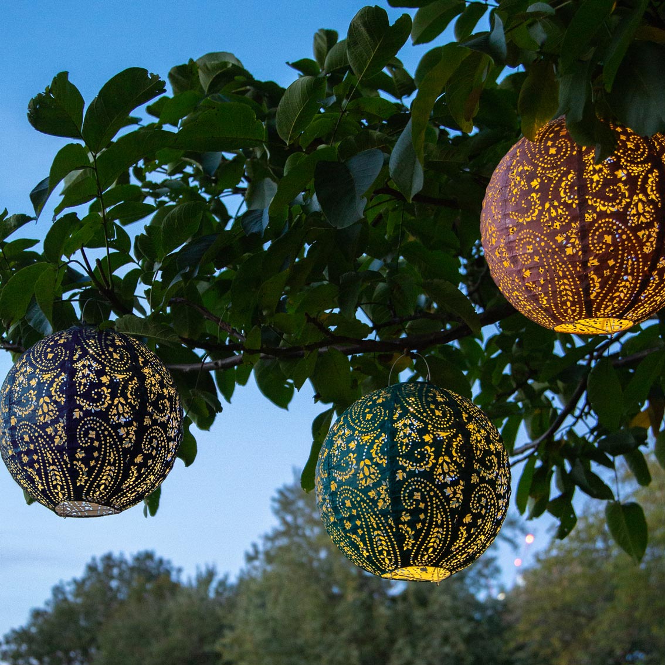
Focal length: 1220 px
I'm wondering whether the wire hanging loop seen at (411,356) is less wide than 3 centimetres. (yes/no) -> no
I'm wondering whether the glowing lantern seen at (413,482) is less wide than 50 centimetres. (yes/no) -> yes
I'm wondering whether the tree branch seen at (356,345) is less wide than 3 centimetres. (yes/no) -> yes
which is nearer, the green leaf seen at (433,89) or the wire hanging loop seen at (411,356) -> the green leaf
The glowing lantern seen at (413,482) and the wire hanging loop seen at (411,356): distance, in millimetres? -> 430 millimetres
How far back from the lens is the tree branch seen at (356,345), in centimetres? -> 206.2 centimetres
